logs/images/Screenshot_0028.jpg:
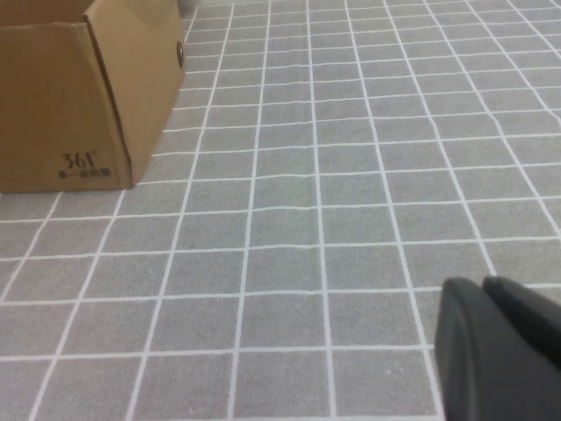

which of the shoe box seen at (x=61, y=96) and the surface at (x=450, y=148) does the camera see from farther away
the surface at (x=450, y=148)
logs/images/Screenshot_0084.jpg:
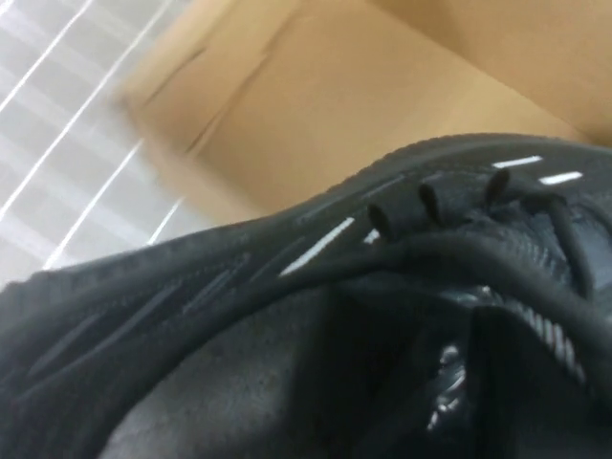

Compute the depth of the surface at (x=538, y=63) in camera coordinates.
0.398 m
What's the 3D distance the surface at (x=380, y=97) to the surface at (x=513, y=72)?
0.096 m
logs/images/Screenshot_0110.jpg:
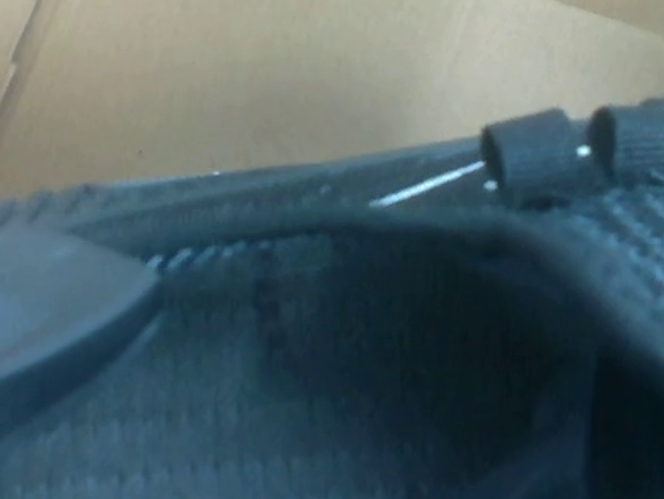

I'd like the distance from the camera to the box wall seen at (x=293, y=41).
0.340 m
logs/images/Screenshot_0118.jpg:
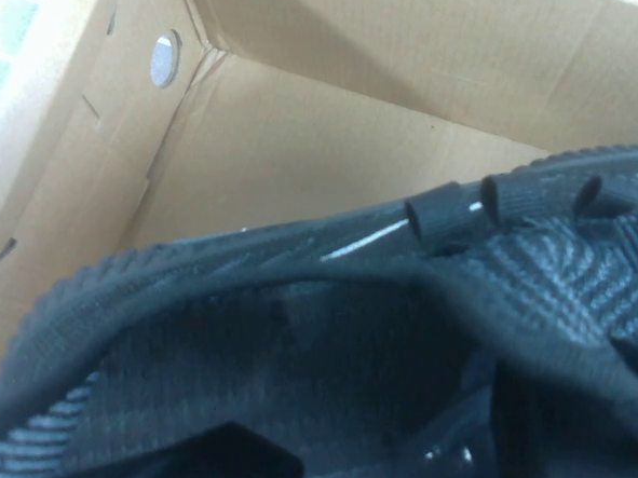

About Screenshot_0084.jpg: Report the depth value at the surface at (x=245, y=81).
0.425 m
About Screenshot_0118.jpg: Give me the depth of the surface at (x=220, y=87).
0.367 m
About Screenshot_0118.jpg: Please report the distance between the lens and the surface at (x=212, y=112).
0.364 m
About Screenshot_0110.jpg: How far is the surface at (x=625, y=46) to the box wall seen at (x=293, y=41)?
0.116 m
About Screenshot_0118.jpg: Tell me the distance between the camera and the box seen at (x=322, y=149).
0.353 m
